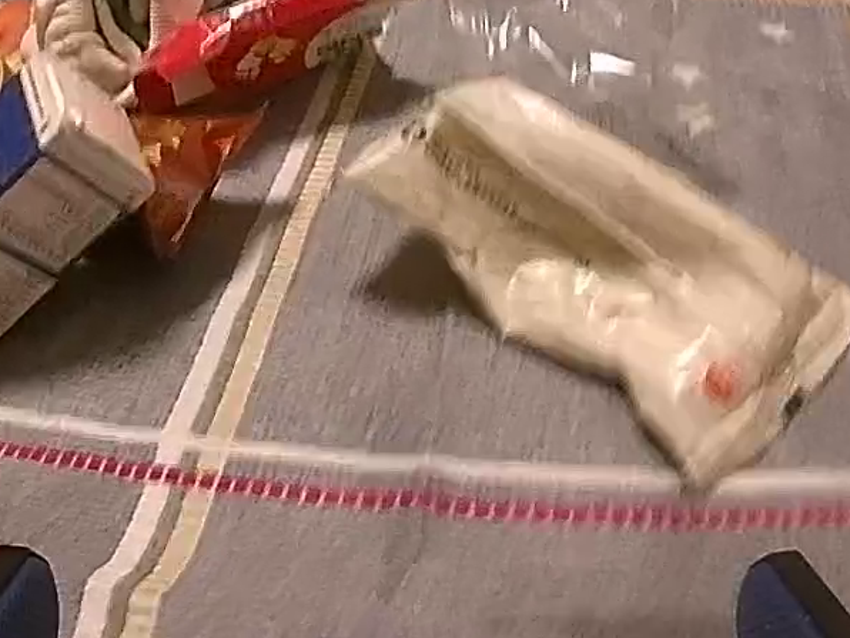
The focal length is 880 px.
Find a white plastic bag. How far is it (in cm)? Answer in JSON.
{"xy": [591, 253], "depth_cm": 20.6}
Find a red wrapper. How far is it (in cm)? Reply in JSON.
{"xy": [265, 40], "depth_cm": 26.6}
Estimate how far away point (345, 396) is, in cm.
20.3
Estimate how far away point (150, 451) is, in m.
0.195
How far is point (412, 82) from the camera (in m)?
0.300
